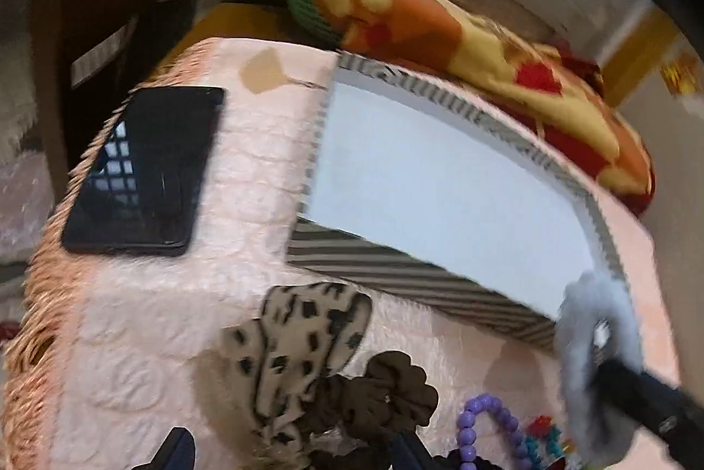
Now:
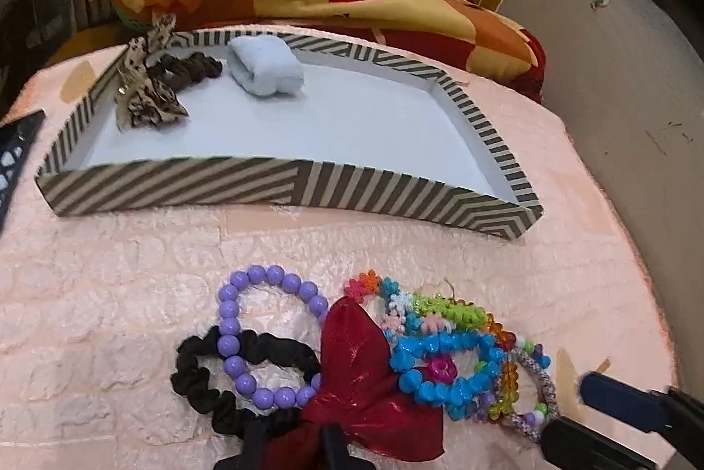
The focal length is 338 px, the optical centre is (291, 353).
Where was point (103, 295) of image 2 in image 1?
hidden
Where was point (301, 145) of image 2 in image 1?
[505, 261]
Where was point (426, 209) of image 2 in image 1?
hidden
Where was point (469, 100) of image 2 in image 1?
[610, 235]
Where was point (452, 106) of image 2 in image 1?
[593, 233]
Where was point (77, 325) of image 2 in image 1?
hidden
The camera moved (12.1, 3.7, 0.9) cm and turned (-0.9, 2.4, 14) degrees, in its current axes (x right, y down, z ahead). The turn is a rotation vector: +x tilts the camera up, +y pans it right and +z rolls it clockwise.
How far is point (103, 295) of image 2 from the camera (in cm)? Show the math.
Same point in image 1: hidden, so can't triangulate
Estimated depth: about 14.9 cm
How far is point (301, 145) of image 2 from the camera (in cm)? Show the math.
Same point in image 1: (505, 261)
Lens distortion: too large to triangulate
Estimated depth: about 20.1 cm
